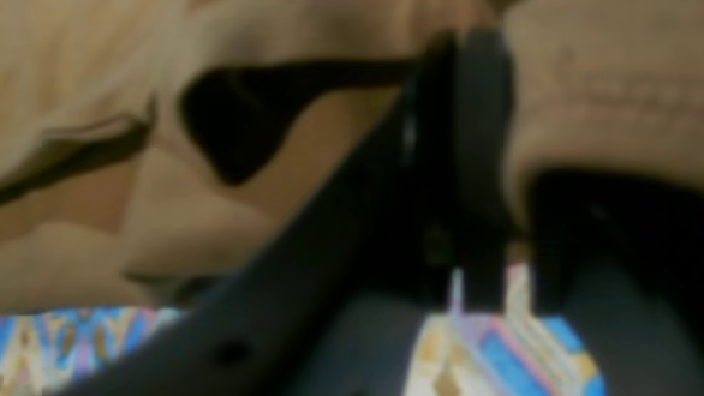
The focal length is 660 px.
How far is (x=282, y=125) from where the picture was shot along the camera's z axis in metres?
0.165

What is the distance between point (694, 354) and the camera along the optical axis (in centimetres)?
5.5

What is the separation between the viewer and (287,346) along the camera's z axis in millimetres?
61

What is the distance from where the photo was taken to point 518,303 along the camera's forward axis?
0.136 metres

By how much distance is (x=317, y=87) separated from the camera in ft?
0.521

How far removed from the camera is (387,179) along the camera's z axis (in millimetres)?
81

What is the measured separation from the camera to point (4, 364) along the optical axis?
32.3cm

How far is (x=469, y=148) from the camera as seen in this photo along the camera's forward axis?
9.1 cm

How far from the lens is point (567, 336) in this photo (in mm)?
127

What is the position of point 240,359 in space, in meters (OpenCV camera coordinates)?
(-0.009, 0.013, 0.062)
